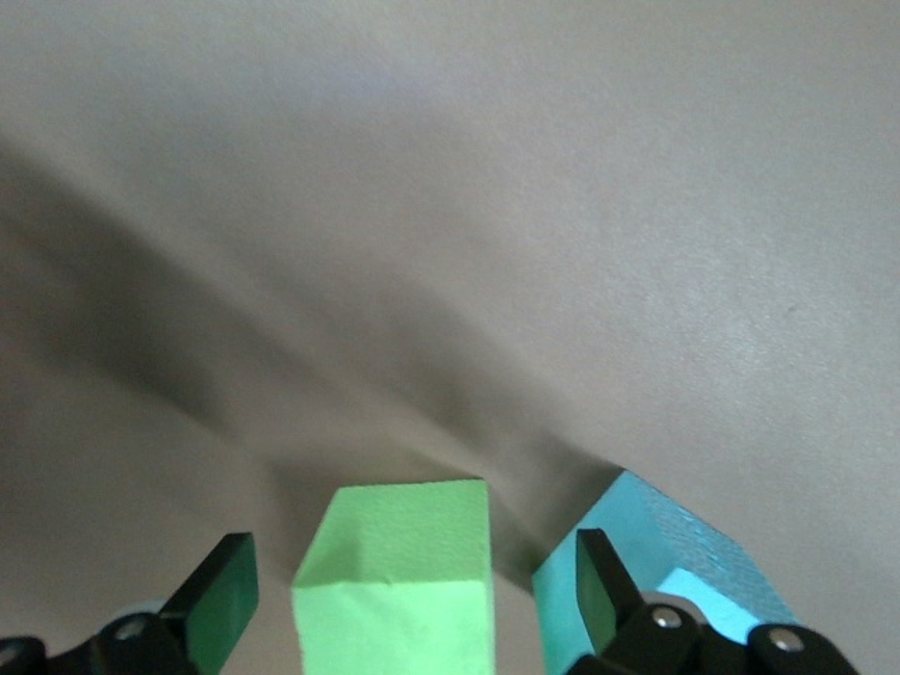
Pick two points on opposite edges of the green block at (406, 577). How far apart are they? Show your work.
Physical size ~ 6.1 cm
Endpoints: (296, 577), (492, 577)
Apparent size = 492 - 296 = 196 px
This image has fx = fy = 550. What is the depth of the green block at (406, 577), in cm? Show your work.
Distance = focal length * physical size / apparent size = 550 * 6.1 / 196 = 17.1 cm
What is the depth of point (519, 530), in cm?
21.9
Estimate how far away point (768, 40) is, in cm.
17.2
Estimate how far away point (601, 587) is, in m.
0.122
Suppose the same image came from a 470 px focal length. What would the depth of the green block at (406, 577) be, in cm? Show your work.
Distance = focal length * physical size / apparent size = 470 * 6.1 / 196 = 14.6 cm
